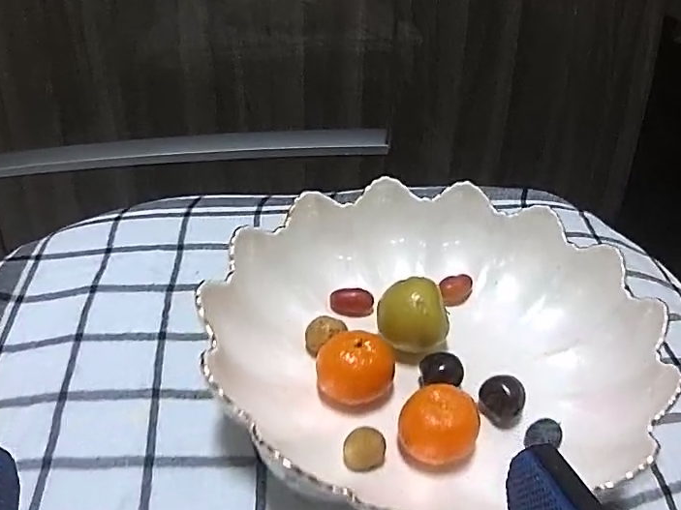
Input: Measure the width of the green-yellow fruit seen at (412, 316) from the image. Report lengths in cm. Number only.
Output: 4.3
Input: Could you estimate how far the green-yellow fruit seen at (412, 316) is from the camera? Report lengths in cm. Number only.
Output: 35.2
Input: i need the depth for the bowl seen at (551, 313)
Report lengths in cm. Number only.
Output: 38.0
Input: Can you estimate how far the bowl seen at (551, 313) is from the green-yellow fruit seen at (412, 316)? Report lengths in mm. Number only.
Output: 115
